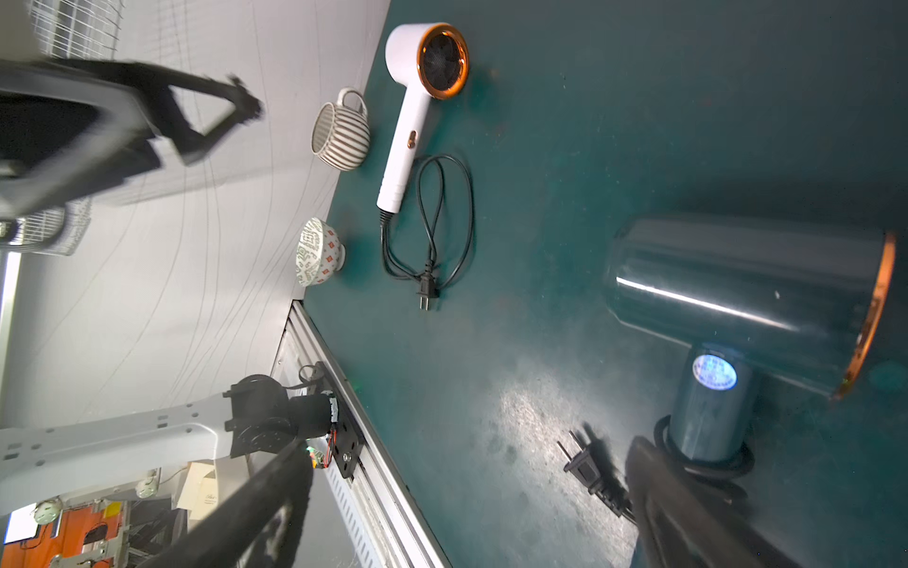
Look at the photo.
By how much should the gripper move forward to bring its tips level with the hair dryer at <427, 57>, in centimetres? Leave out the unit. 41.4
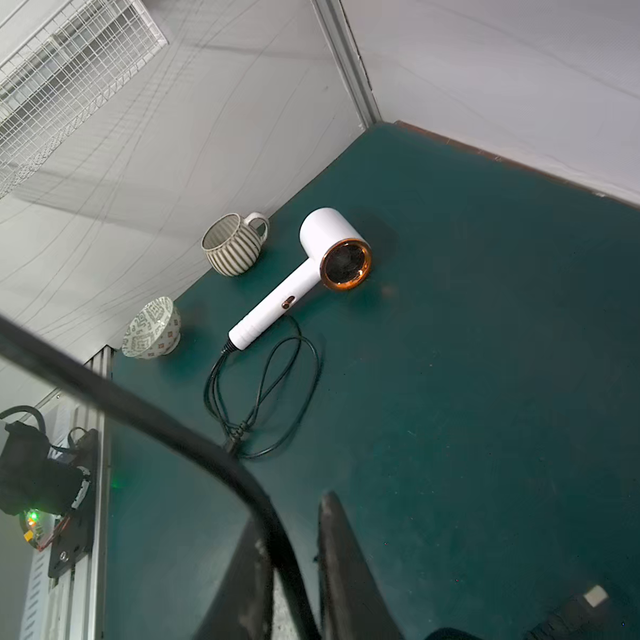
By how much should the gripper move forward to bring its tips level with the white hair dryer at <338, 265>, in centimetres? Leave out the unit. 42.4
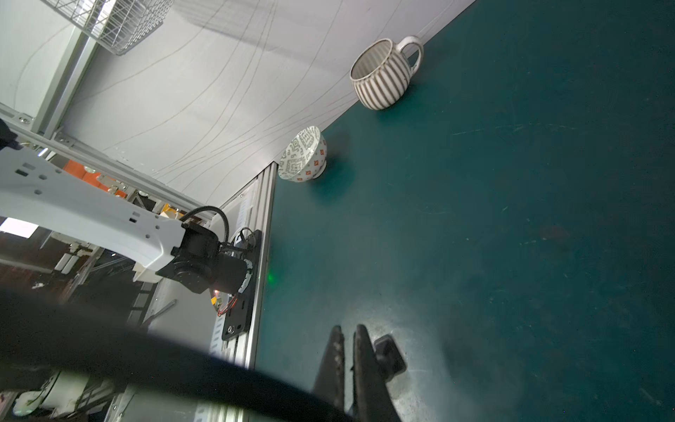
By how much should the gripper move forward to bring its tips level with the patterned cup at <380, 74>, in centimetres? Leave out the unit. 39.3
